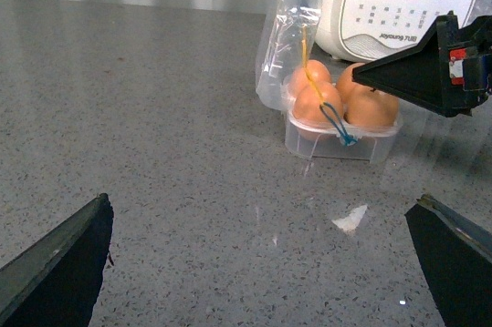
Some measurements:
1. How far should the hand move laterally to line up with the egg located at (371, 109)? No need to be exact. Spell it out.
Right eleven centimetres
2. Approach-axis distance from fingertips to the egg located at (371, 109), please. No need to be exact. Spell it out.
Twenty centimetres
